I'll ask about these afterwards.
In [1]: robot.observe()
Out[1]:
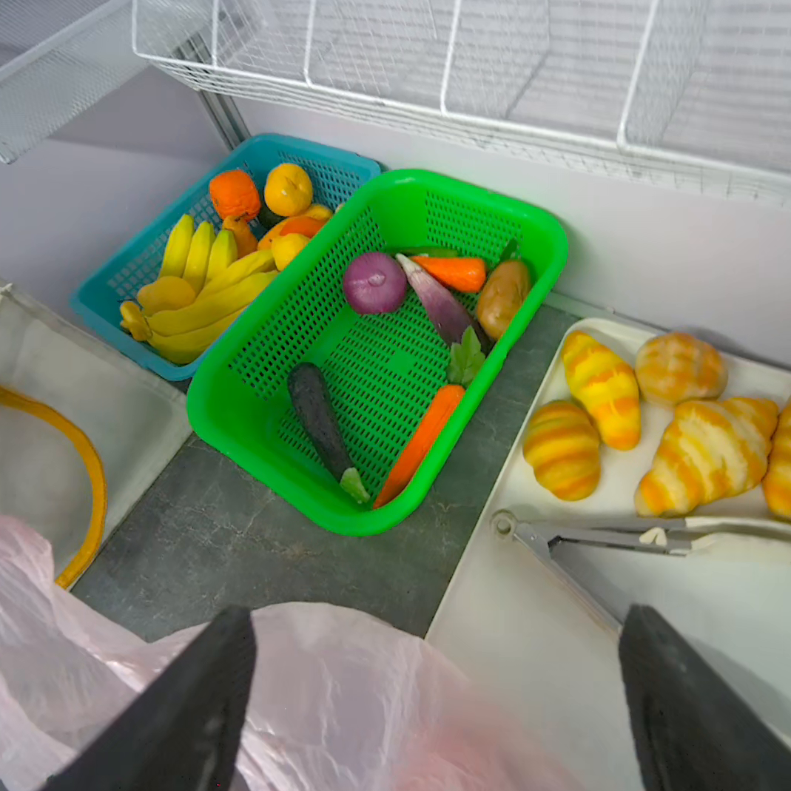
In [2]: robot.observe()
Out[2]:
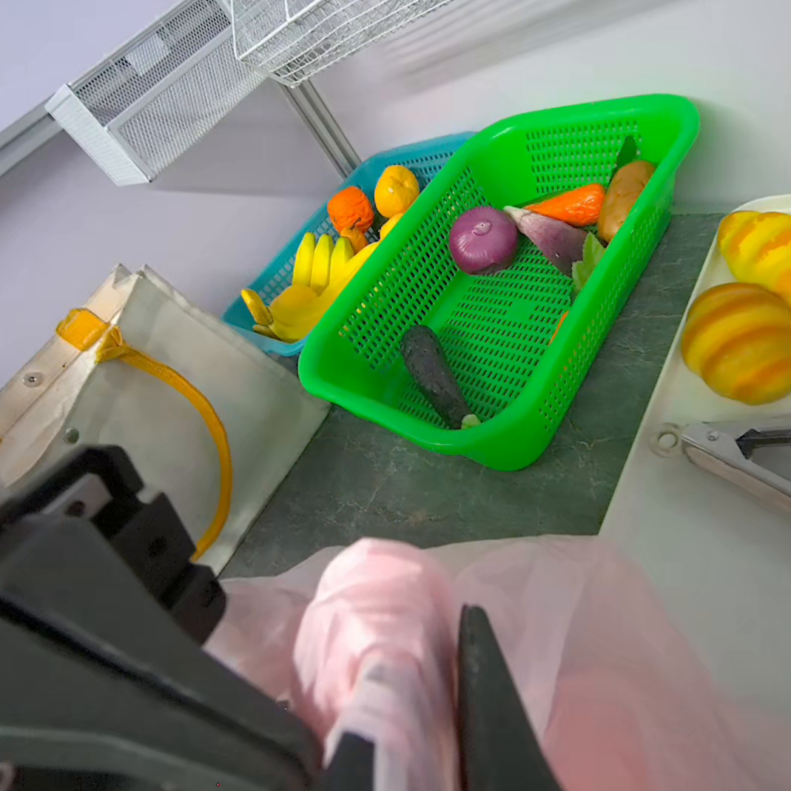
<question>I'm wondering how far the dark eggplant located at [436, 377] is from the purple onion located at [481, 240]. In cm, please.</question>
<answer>15.7 cm</answer>
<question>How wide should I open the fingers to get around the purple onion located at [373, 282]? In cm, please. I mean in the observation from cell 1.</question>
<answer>7.4 cm</answer>
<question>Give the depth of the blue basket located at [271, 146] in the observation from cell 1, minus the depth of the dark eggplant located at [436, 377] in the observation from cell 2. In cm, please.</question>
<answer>28.4 cm</answer>
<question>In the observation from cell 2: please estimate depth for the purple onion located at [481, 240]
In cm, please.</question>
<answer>52.6 cm</answer>
